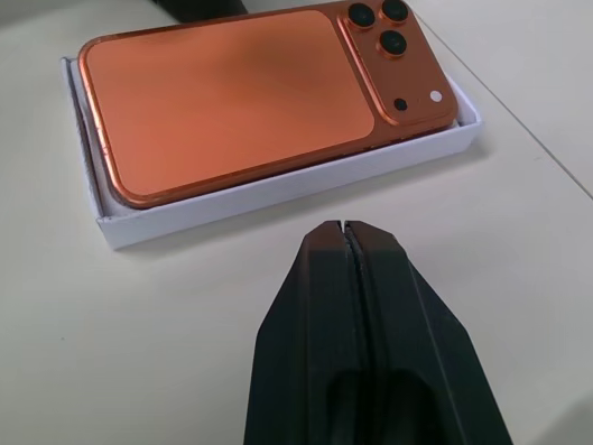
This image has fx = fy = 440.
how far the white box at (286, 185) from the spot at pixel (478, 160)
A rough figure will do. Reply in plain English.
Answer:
They're about 11 cm apart.
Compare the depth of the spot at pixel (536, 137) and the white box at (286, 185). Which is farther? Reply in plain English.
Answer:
I'd go with the spot at pixel (536, 137).
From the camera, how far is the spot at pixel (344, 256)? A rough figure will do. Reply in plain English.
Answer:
It's 8 cm away.
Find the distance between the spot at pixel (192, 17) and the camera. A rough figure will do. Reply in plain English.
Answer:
22 cm from the camera.
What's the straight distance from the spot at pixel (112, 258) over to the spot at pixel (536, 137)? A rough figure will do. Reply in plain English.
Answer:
That's roughly 23 cm.
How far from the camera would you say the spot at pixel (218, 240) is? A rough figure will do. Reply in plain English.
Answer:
It's 19 cm away.
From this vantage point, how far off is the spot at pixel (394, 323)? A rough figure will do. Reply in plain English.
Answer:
Around 6 cm.
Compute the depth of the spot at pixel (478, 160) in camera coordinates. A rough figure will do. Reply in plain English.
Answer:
Roughly 23 cm from the viewpoint.
